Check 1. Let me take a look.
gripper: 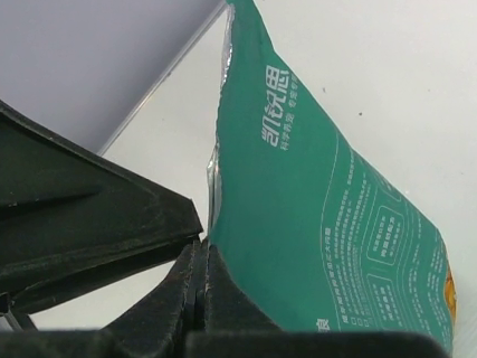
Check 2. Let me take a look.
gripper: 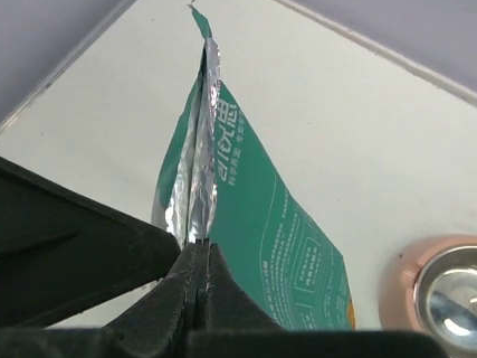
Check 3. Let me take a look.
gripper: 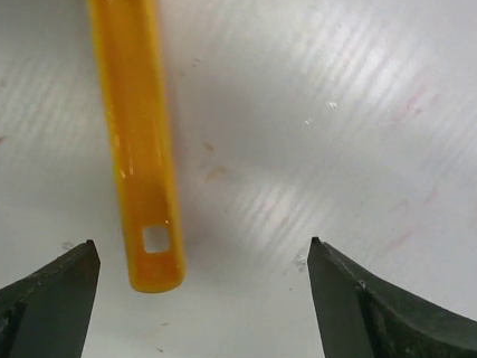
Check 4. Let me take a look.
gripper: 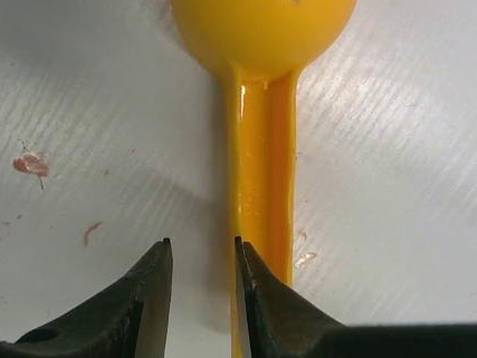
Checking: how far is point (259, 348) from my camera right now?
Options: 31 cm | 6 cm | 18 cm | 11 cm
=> 6 cm
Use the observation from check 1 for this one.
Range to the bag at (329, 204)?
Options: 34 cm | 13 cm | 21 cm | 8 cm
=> 21 cm
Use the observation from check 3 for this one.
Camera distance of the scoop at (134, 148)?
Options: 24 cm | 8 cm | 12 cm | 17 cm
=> 17 cm
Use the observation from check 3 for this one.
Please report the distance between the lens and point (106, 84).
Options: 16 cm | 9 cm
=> 16 cm
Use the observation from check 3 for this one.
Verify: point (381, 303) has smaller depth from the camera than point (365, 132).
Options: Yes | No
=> Yes
